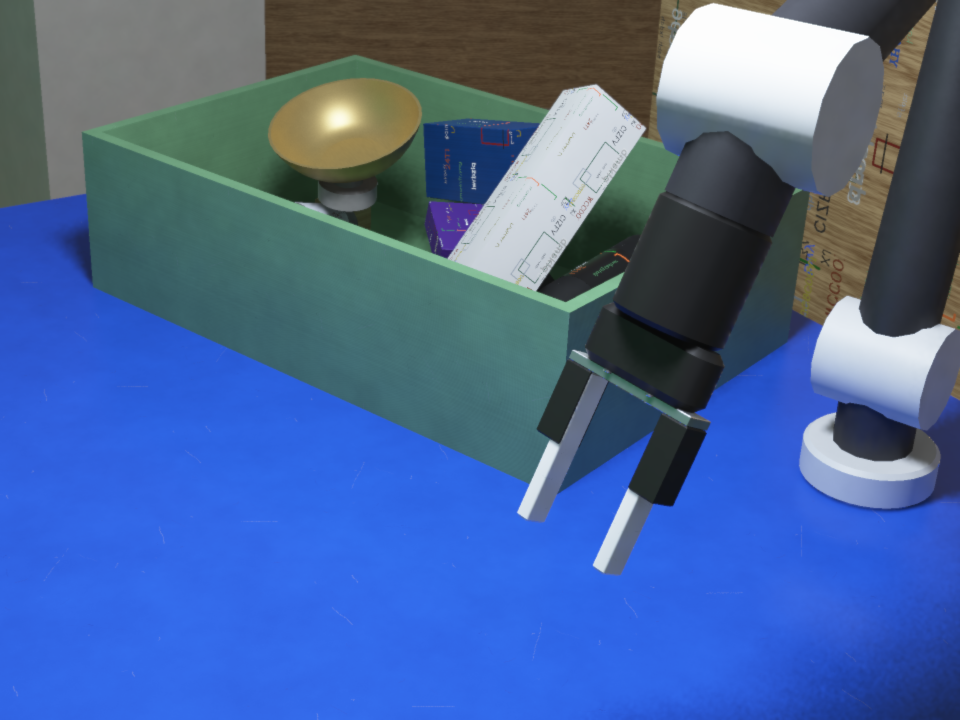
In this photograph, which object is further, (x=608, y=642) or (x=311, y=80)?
(x=311, y=80)

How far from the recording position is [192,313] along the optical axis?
5.067 feet

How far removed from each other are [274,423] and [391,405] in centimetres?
10.6

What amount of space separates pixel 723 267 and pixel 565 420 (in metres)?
0.137

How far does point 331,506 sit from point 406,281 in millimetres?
204

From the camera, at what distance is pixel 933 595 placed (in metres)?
1.209

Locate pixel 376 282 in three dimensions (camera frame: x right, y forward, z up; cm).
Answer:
(-9.0, 136.3, 6.7)

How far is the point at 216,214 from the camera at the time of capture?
4.823 ft

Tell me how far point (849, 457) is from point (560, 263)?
504mm

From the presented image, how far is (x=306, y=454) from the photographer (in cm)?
135.4

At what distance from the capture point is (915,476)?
1305 millimetres

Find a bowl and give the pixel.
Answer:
(346, 129)

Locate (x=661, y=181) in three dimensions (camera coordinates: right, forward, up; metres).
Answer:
(0.187, 1.611, 0.184)

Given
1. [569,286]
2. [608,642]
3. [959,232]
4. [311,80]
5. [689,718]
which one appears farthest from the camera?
[311,80]

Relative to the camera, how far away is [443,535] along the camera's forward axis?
4.107 feet

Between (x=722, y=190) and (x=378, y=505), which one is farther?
(x=378, y=505)

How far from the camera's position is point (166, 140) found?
163.4 cm

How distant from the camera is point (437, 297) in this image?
1322 mm
